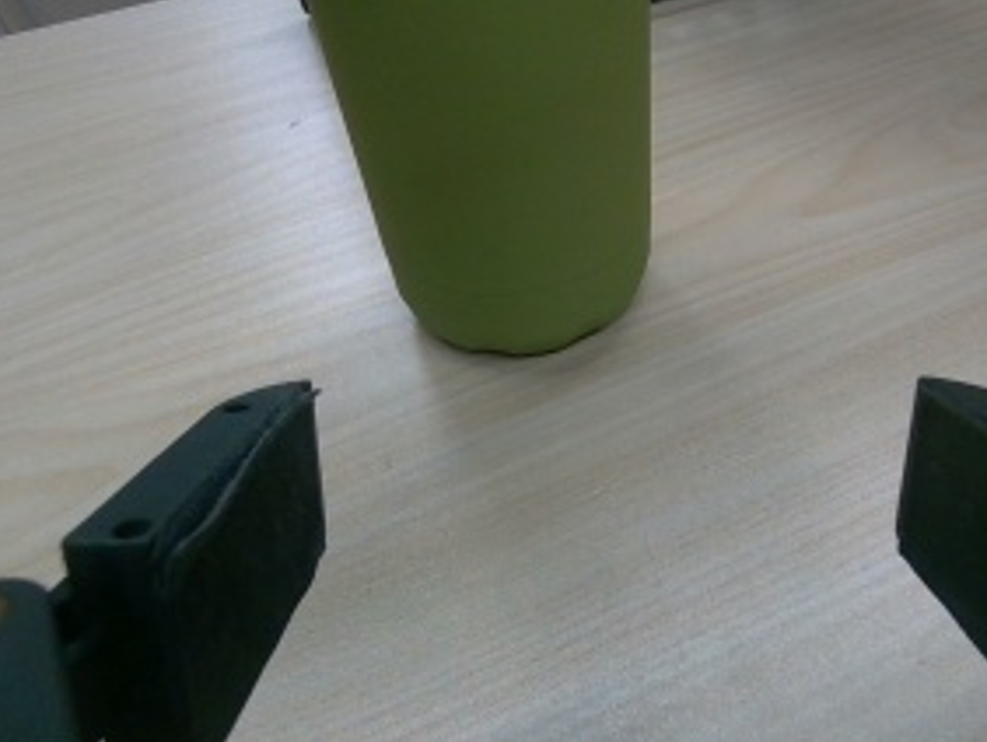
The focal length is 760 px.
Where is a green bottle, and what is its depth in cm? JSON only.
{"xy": [484, 36], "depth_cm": 14.0}
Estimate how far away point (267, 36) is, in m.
0.38
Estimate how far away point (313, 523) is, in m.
0.10
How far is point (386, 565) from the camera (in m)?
0.16
